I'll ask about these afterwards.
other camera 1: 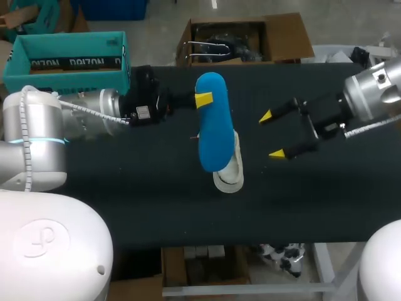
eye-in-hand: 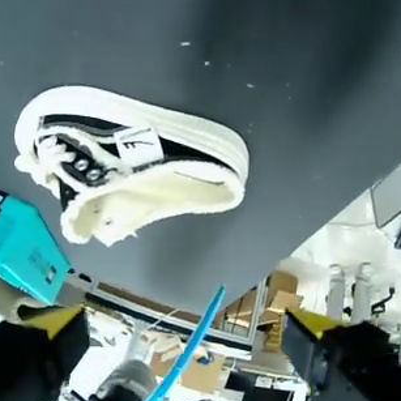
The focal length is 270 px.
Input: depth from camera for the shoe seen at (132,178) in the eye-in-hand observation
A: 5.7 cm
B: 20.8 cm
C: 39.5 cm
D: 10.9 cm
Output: B
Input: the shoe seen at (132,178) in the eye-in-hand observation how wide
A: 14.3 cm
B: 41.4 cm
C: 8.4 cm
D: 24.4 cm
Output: A
